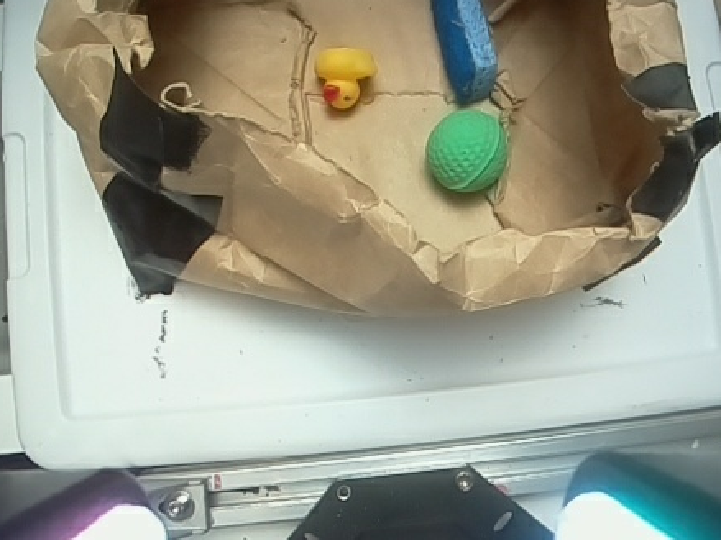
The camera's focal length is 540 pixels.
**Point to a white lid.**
(388, 370)

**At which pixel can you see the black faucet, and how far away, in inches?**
I'd need a view that shows the black faucet, and this one doesn't.

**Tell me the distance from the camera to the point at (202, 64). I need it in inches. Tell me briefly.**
Roughly 12.0 in from the viewpoint.

